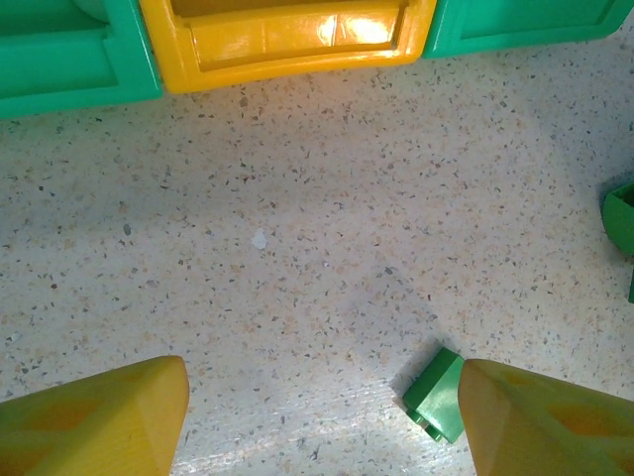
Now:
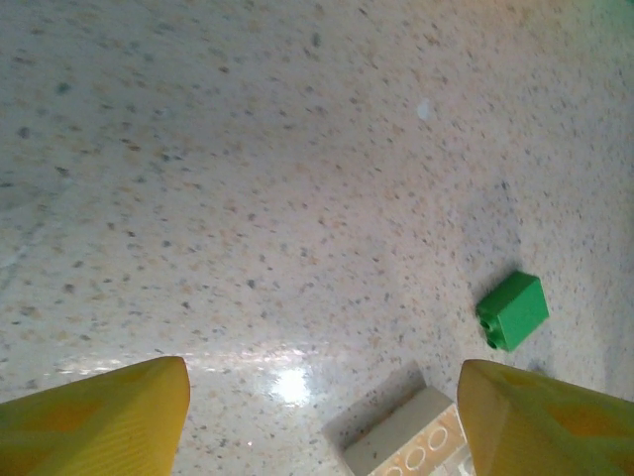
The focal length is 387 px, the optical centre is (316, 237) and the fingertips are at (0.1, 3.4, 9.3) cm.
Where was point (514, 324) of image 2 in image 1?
[445, 412]
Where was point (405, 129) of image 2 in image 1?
[245, 264]
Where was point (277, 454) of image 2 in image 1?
out of view
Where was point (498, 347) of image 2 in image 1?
[437, 440]
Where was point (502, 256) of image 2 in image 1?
[417, 338]
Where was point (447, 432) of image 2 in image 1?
out of view
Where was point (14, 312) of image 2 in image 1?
out of view
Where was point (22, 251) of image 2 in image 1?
out of view
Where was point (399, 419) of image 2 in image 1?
out of view
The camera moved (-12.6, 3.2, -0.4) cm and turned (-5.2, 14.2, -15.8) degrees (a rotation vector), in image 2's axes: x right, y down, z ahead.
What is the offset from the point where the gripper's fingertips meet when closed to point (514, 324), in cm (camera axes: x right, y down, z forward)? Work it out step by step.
In image 1: (445, 412)
Lens distortion: small
Corrected for the turn = (445, 412) rotated by (5.2, -14.2, 15.8) degrees = (300, 380)
Shift in x = 300 - 514 = -214 px
Pixels from centre = 300 - 316 = -16 px
Depth = (focal length * move right - pixels from centre * move ahead) / shift = (387 * (-12.6) - (-16) * (-0.4)) / (-214) = (-4876.2 - 6.4) / (-214) = -4882.6 / (-214) = 22.8 cm
Right of the camera = (x - centre x) * depth / focal length = (514 - 316) * 22.8 / 387 = 11.7 cm
Down from the camera = (y - centre y) * depth / focal length = (324 - 237) * 22.8 / 387 = 5.1 cm
From the fingertips = (right, down, depth) - fingertips = (11.7, 5.1, 22.8) - (0.1, 3.4, 9.3) = (11.6, 1.7, 13.5) cm
Would closing now pinch that exact spot? no
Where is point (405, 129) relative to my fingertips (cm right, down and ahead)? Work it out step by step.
In image 1: (245, 264)
Lens distortion: small
Corrected for the turn = (245, 264) rotated by (5.2, -14.2, 15.8) degrees = (140, 194)
Shift in x = 140 - 405 = -265 px
Pixels from centre = 140 - 316 = -176 px
Depth = (focal length * move right - pixels from centre * move ahead) / shift = (387 * (-12.6) - (-176) * (-0.4)) / (-265) = (-4876.2 - 70.4) / (-265) = -4946.6 / (-265) = 18.7 cm
Right of the camera = (x - centre x) * depth / focal length = (405 - 316) * 18.7 / 387 = 4.3 cm
Down from the camera = (y - centre y) * depth / focal length = (129 - 237) * 18.7 / 387 = -5.2 cm
From the fingertips = (right, down, depth) - fingertips = (4.3, -5.2, 18.7) - (0.1, 3.4, 9.3) = (4.2, -8.6, 9.4) cm
Would closing now pinch that exact spot? no
